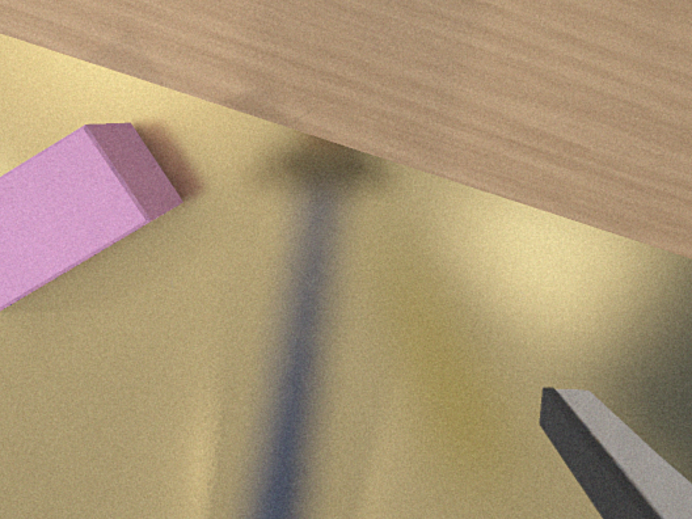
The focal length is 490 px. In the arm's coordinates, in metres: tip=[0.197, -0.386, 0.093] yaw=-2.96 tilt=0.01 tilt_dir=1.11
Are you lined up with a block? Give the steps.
Block: at (68, 209)
Spot straight below the gripper: (310, 229)
Offset right in the picture ≈ -0.085 m
Offset up in the picture ≈ 0.016 m
Picture right, in the arm's axes = (cos(yaw), sin(yaw)) = (cos(-2.96), sin(-2.96)) = (-0.984, -0.181)
Picture up, in the arm's axes = (-sin(yaw), cos(yaw)) = (0.181, -0.984)
Move = offset right * picture right + offset up * picture up = -0.085 * (-0.984, -0.181) + 0.016 * (0.181, -0.984) = (0.087, 0.000) m
New position = tip + move = (0.197, -0.386) + (0.087, 0.000) = (0.284, -0.386) m
Length of the move = sqrt(0.087^2 + 0.000^2) = 0.087 m
Lined up (within 0.02 m)? 0.087 >= 0.02, so no
